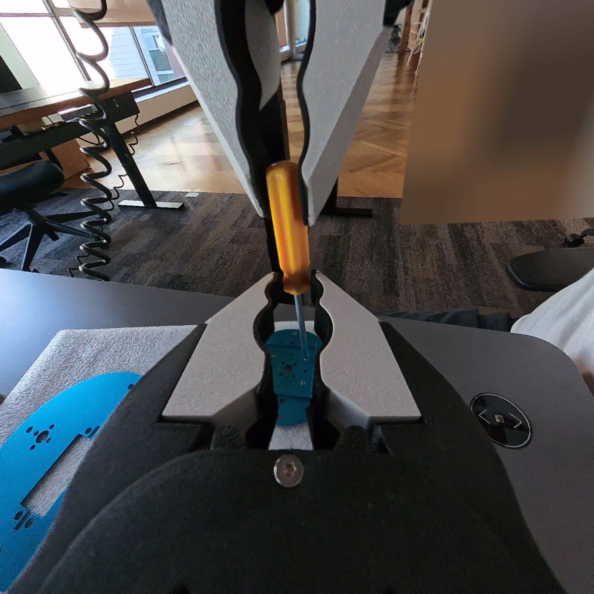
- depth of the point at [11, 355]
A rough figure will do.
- Roughly 24 centimetres
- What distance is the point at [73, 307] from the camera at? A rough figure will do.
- Roughly 28 centimetres
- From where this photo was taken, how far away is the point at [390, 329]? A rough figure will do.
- Roughly 9 centimetres
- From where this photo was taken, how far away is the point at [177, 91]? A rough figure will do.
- Roughly 429 centimetres
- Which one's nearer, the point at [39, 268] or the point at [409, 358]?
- The point at [409, 358]
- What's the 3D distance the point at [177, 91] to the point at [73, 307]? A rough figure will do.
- Roughly 566 centimetres
